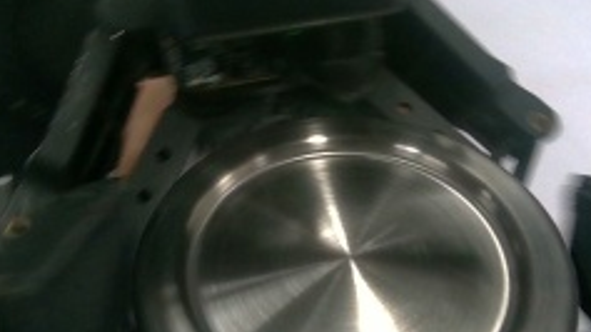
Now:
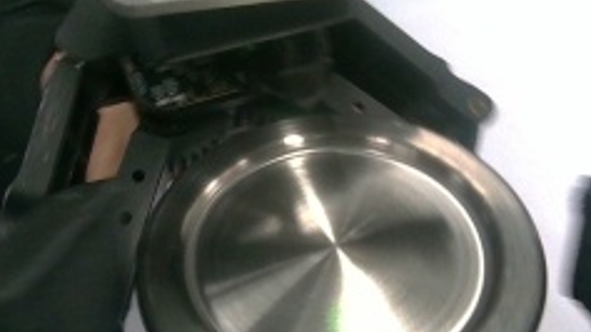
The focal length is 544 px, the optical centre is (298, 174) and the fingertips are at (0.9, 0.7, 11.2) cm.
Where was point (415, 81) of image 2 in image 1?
[470, 85]
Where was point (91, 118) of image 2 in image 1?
[128, 90]
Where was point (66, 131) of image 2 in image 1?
[96, 101]
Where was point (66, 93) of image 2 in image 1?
[100, 63]
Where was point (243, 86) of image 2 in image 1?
[282, 72]
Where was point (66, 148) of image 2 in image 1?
[95, 118]
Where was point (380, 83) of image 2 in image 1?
[434, 83]
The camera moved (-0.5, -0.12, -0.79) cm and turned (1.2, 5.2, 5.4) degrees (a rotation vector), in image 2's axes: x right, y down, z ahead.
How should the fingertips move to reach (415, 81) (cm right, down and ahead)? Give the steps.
In image 1: (470, 85)
Lens distortion: small
Corrected for the turn = (470, 85) rotated by (-1.2, -5.2, -5.4) degrees = (408, 86)
Shift in x = 408 - 415 = -7 px, too small to triangulate
Depth by eye ~ 14.6 cm
Right of the camera = (x - centre x) * depth / focal length = (415 - 298) * 14.6 / 544 = 3.1 cm
Down from the camera = (y - centre y) * depth / focal length = (81 - 174) * 14.6 / 544 = -2.5 cm
From the fingertips = (right, down, depth) - fingertips = (3.1, -2.5, 14.6) - (0.9, 0.7, 11.2) = (2.2, -3.2, 3.4) cm
Between the fingers? no
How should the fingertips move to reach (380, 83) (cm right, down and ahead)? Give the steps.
In image 1: (434, 83)
Lens distortion: small
Corrected for the turn = (434, 83) rotated by (-1.2, -5.2, -5.4) degrees = (374, 86)
Shift in x = 374 - 380 = -6 px, too small to triangulate
Depth by eye ~ 15.3 cm
Right of the camera = (x - centre x) * depth / focal length = (380 - 298) * 15.3 / 544 = 2.3 cm
Down from the camera = (y - centre y) * depth / focal length = (83 - 174) * 15.3 / 544 = -2.6 cm
From the fingertips = (right, down, depth) - fingertips = (2.3, -2.6, 15.3) - (0.9, 0.7, 11.2) = (1.4, -3.3, 4.1) cm
Between the fingers? no
